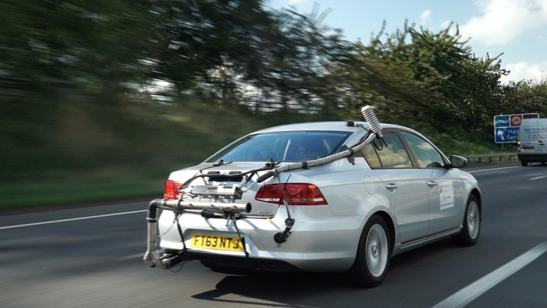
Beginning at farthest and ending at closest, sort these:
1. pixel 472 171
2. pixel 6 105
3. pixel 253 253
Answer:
pixel 472 171, pixel 6 105, pixel 253 253

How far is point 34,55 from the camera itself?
1747cm

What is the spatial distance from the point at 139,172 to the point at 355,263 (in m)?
13.4

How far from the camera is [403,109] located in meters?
37.0

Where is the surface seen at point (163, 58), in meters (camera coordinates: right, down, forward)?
(-4.58, -3.96, 25.34)

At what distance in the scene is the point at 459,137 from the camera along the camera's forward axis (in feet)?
157

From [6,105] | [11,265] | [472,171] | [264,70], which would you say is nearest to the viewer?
[11,265]

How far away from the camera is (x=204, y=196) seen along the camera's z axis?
197 inches

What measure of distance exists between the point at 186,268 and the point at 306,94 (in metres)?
25.3

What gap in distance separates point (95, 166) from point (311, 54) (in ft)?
53.9

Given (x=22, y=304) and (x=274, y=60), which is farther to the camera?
(x=274, y=60)

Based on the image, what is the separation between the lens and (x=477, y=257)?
681 centimetres

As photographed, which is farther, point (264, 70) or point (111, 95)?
point (264, 70)

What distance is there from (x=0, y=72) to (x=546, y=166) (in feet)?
81.8

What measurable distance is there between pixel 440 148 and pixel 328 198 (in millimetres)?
36302

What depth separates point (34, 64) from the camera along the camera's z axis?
1764cm

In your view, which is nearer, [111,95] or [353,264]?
[353,264]

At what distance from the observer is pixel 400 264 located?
21.0 ft

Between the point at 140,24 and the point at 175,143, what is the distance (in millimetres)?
4236

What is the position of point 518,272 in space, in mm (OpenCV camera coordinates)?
(2406, 1164, 5984)

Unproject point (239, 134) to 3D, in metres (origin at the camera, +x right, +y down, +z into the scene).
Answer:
(-1.39, -0.82, 25.11)

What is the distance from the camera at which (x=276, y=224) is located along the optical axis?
470cm

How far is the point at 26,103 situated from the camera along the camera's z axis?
1748 centimetres
